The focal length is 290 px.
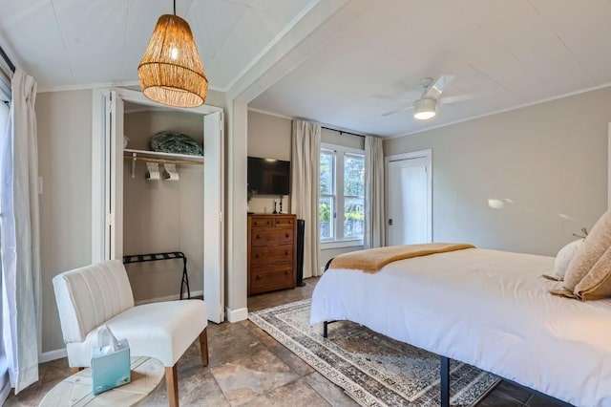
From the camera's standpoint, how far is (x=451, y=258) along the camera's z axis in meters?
2.49

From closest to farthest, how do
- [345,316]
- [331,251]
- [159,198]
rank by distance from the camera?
[345,316]
[159,198]
[331,251]

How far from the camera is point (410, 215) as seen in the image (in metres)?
5.27

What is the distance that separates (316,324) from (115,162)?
7.74 feet

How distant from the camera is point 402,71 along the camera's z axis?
2.87m

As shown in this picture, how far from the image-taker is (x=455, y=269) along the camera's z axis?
2.04 meters

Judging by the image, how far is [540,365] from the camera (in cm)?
130

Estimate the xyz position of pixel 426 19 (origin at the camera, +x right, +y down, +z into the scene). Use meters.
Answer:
(0.87, -1.32, 2.08)

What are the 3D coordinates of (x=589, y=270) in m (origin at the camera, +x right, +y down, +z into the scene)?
(1.39, 0.33, 1.42)

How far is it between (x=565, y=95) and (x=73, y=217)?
533 cm

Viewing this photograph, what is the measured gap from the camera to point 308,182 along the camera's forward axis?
15.2 feet

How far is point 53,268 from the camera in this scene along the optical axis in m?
2.34

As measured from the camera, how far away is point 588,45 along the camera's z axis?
2.44 m

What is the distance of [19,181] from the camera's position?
6.15 ft

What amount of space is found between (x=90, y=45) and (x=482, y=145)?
4.65m

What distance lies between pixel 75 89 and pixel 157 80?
5.46 feet

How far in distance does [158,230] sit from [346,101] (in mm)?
2851

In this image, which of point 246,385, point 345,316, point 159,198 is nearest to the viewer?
point 246,385

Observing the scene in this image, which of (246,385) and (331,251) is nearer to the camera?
(246,385)

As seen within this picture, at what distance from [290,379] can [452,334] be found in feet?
3.70

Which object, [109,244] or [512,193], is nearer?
[109,244]

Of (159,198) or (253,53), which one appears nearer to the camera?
(253,53)

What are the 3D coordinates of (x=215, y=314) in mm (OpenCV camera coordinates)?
(-940, 1159, 3020)
